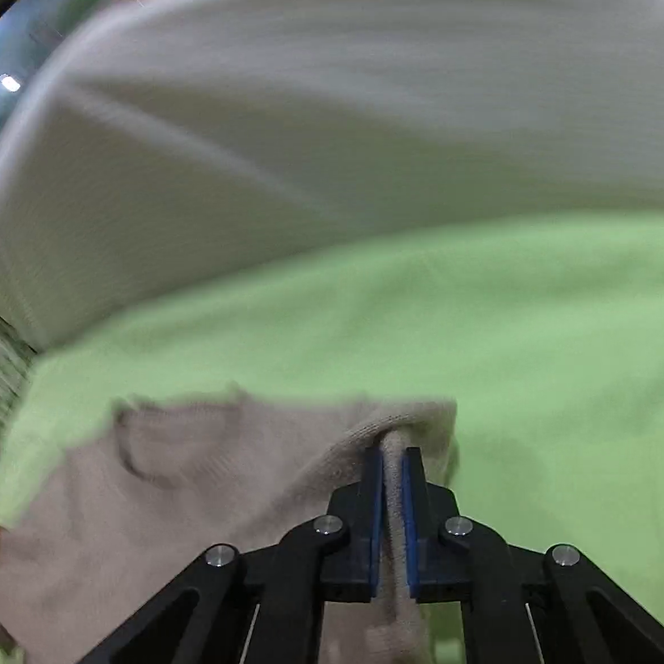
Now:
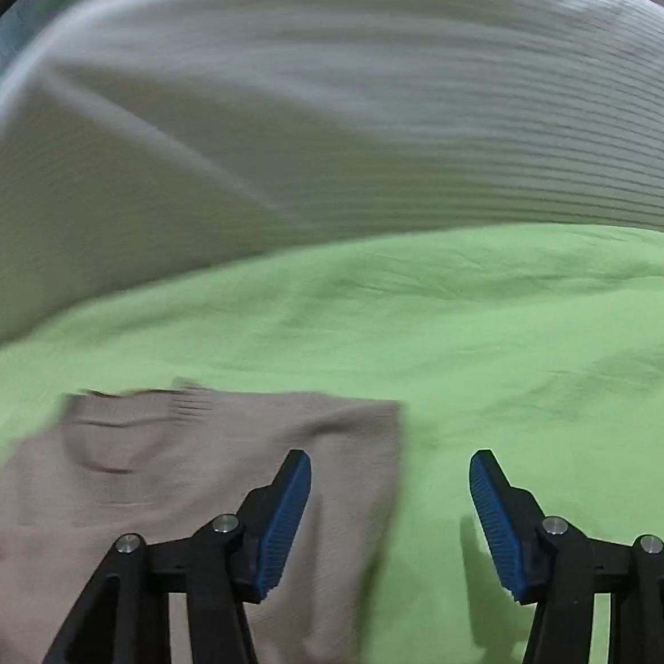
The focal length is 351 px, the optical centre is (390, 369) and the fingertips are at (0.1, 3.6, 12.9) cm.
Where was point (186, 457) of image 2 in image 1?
[241, 463]
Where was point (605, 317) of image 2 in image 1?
out of view
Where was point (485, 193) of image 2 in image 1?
[533, 182]
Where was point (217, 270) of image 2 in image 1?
[263, 272]
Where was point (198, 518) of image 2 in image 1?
[255, 526]
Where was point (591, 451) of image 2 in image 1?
[656, 461]
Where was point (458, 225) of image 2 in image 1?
[508, 216]
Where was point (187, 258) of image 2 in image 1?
[231, 261]
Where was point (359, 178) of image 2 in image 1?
[402, 172]
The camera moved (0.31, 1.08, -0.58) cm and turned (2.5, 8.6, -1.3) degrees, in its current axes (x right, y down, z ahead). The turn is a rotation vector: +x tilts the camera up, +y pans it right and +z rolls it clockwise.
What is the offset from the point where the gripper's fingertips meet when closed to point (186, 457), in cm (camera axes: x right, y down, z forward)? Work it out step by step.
In image 1: (241, 463)
Lens distortion: too large to triangulate
Depth ≈ 18.0 cm
Right of the camera ≈ -12.2 cm
Down from the camera ≈ 5.3 cm
Offset = (right, down, depth) − fingertips = (-12.2, 5.3, 18.0) − (0.1, 3.6, 12.9) = (-12.3, 1.7, 5.1) cm
If I closed now, would that point be between the fingertips? no
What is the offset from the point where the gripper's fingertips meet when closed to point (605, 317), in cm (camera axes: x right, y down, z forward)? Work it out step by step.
In image 1: out of view, so can't triangulate
Depth ≈ 18.7 cm
Right of the camera ≈ 13.4 cm
Down from the camera ≈ -3.2 cm
Offset = (right, down, depth) − fingertips = (13.4, -3.2, 18.7) − (0.1, 3.6, 12.9) = (13.3, -6.8, 5.8) cm
If I closed now, would that point be between the fingertips? no
